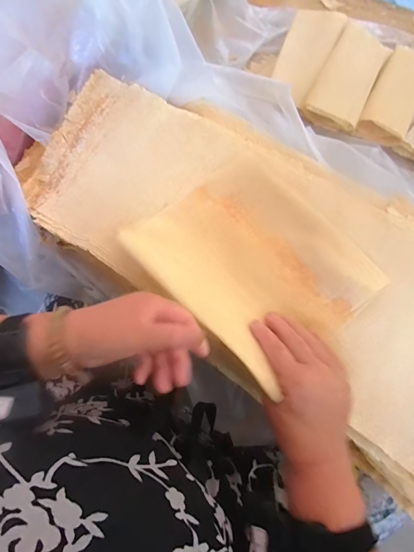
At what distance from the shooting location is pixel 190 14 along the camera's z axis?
652mm

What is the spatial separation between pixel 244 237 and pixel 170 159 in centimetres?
17.3

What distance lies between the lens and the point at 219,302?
0.378 metres

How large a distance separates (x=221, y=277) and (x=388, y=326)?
0.684 ft

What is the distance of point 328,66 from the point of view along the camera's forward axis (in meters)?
0.644

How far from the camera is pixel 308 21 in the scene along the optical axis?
2.233 ft

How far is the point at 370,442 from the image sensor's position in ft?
1.154

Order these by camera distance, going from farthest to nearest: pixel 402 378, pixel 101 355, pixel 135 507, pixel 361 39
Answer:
pixel 361 39 > pixel 402 378 > pixel 101 355 > pixel 135 507

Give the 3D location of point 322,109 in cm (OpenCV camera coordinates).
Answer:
(22.4, -32.1, 61.0)

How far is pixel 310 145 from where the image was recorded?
1.874 ft

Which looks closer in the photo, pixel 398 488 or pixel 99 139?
pixel 398 488

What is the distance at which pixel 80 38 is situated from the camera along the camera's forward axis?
0.522 metres

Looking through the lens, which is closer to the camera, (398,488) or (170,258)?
(170,258)

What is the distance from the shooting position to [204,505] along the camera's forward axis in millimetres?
293

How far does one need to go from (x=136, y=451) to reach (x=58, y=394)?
21.8cm

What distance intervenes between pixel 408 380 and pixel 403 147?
1.552ft

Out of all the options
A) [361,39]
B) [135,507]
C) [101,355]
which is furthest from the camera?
[361,39]

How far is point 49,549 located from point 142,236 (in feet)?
0.995

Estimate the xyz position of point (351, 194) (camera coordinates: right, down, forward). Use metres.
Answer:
(0.208, -0.116, 0.452)

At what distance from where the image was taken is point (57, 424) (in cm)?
30.2

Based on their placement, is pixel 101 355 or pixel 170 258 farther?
pixel 170 258

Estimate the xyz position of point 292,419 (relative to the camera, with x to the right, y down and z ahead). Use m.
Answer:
(0.082, 0.138, 0.302)

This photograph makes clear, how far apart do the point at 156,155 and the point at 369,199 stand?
0.320 metres
